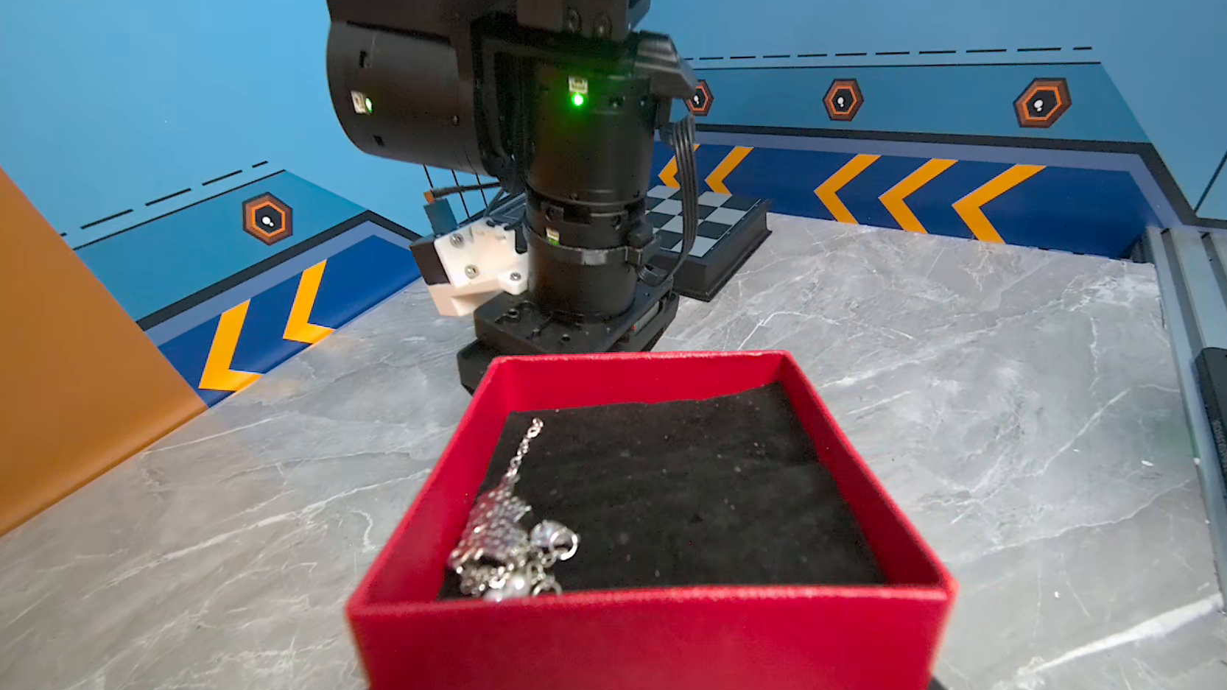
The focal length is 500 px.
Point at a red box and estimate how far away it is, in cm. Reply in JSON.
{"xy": [698, 670], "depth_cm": 6.5}
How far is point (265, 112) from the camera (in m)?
0.478
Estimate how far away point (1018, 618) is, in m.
0.251
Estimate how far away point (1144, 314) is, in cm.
40.9
